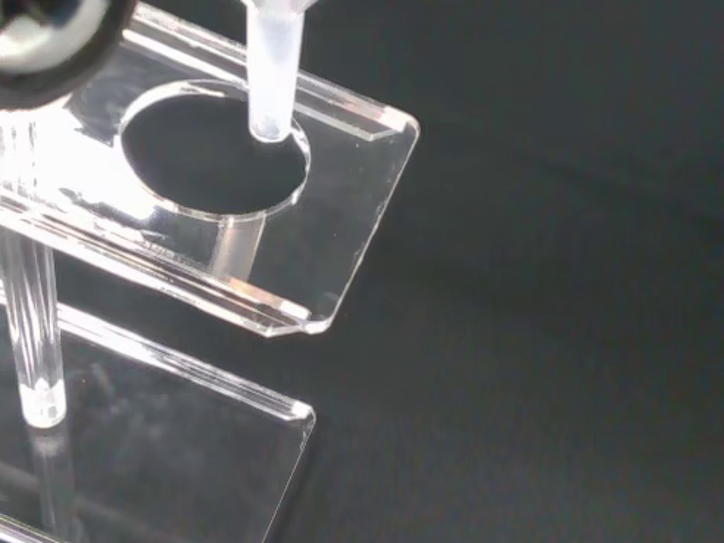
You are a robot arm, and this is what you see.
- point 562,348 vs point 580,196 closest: point 562,348
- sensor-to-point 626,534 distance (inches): 15.0
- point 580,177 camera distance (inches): 20.1
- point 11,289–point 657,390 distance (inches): 11.6
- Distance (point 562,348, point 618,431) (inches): 1.8
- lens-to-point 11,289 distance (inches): 11.0
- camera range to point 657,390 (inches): 16.9
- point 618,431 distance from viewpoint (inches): 16.2
